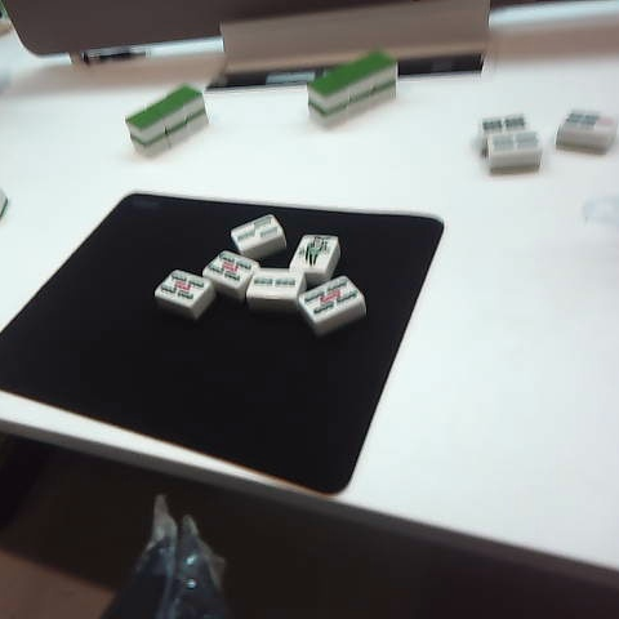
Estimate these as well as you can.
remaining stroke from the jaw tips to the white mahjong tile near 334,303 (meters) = 0.331
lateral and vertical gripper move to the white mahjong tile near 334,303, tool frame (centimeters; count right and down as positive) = (+8.2, +15.5)
